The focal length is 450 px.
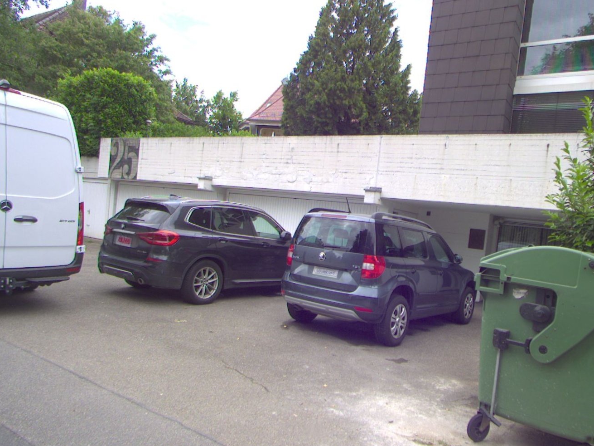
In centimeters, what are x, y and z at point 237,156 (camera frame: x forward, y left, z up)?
(1242, 155, 171)

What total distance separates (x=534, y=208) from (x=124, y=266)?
6.99 m

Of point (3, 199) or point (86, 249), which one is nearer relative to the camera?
point (3, 199)

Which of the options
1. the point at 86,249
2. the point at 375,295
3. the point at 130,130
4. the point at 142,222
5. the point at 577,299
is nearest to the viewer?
the point at 577,299

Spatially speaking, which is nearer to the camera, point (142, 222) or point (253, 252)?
point (142, 222)

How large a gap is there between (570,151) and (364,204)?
6.26 m

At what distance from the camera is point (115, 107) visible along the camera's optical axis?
16.5 m

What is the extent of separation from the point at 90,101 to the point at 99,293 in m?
11.1

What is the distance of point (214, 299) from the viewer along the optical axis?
7490mm

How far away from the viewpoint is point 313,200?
1155cm

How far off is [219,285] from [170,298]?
84 centimetres

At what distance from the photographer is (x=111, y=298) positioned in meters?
7.27

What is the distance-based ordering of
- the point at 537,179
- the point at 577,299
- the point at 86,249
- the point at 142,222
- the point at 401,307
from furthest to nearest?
the point at 537,179, the point at 142,222, the point at 86,249, the point at 401,307, the point at 577,299

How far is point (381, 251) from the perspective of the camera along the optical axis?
18.2 ft

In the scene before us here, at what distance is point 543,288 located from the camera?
2769 millimetres

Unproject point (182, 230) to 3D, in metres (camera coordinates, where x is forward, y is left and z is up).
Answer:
(7.11, 1.72, -0.12)

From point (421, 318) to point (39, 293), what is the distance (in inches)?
225

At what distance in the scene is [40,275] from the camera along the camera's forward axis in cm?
592

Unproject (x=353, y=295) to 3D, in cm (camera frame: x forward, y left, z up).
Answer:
(539, -69, -85)

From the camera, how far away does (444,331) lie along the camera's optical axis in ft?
22.6

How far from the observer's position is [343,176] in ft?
33.9

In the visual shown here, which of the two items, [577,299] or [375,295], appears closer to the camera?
[577,299]

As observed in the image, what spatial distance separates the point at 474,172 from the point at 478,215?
2.41m
